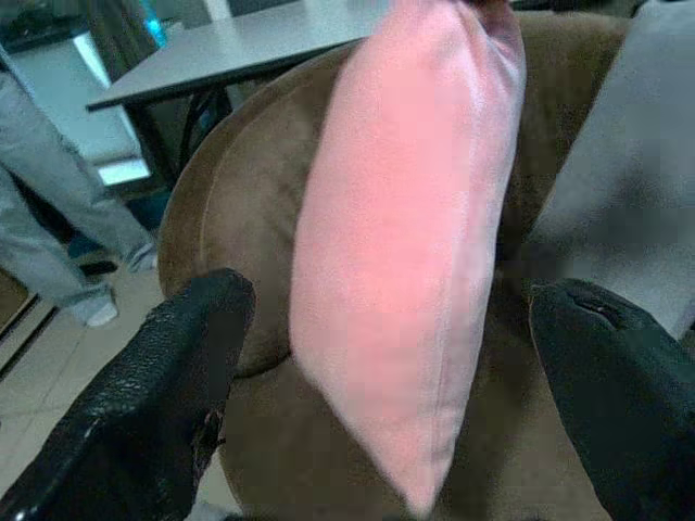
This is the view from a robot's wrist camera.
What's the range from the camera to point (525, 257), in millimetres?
~614 mm
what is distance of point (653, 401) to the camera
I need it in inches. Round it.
~3 in
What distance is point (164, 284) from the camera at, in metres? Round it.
~0.60 m
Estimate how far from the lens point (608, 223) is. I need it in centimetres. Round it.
~48 cm
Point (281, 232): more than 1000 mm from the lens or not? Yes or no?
No
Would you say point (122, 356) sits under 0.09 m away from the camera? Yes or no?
Yes
